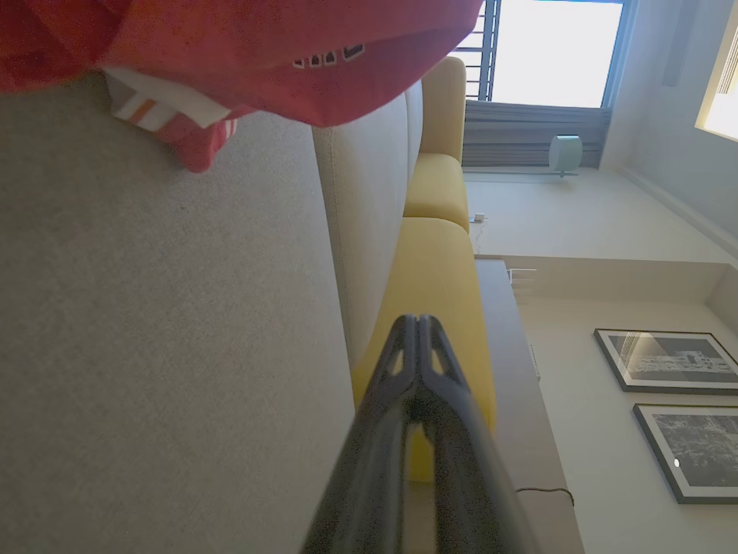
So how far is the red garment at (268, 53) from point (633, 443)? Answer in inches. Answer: 65.0
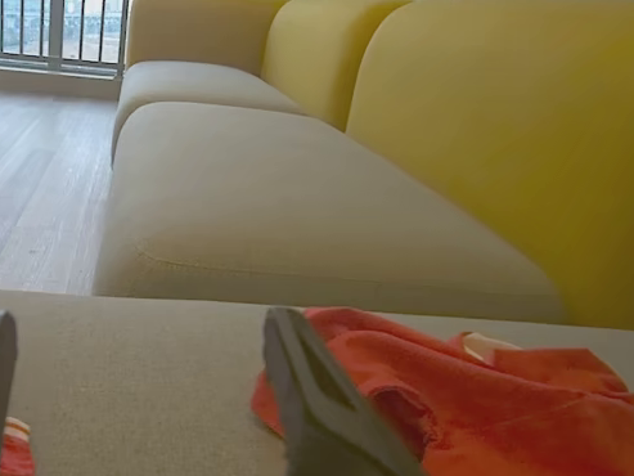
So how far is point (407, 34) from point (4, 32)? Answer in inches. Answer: 108.5
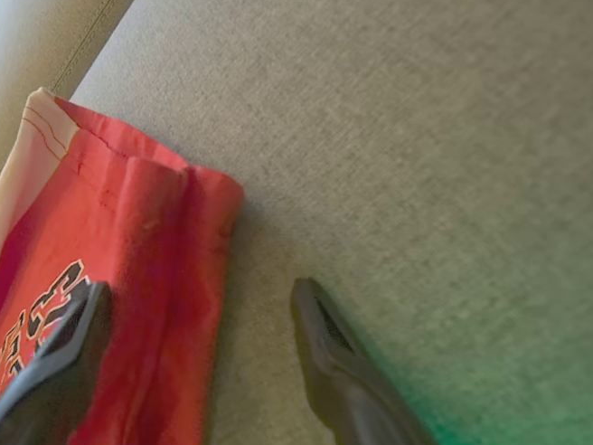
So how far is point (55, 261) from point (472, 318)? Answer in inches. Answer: 4.9
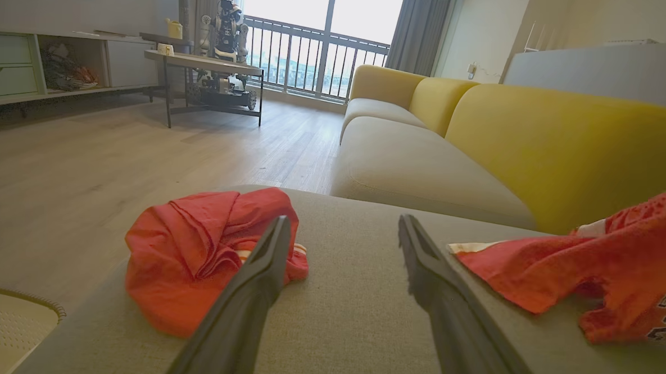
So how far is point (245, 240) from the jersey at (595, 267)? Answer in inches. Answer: 15.9
